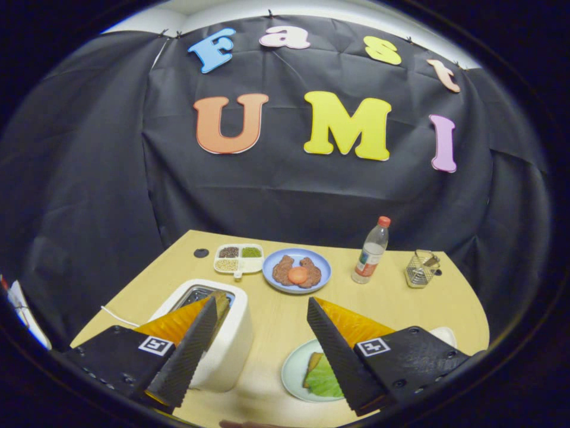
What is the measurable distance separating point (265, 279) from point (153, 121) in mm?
866

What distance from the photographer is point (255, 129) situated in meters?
0.685

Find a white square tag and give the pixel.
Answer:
(373, 346)

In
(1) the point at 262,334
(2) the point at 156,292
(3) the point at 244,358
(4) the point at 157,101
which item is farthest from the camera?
(4) the point at 157,101

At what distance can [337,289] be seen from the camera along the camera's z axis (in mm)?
501

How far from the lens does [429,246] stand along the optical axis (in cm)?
80.8

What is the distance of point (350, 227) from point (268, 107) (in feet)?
2.213

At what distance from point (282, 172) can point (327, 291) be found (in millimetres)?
530

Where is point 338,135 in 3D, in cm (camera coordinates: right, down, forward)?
(21.9, -35.3, 67.8)

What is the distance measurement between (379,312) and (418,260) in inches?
8.90

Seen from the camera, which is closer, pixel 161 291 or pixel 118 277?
pixel 161 291

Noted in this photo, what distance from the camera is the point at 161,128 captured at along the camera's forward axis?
2.025 feet

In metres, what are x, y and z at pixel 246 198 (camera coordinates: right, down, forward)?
(-0.160, -0.076, 0.791)

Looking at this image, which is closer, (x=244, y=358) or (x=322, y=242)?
(x=244, y=358)

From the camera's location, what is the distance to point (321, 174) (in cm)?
74.9

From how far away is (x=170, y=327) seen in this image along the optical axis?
0.262ft

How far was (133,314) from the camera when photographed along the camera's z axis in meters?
0.290

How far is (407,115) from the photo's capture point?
582 mm
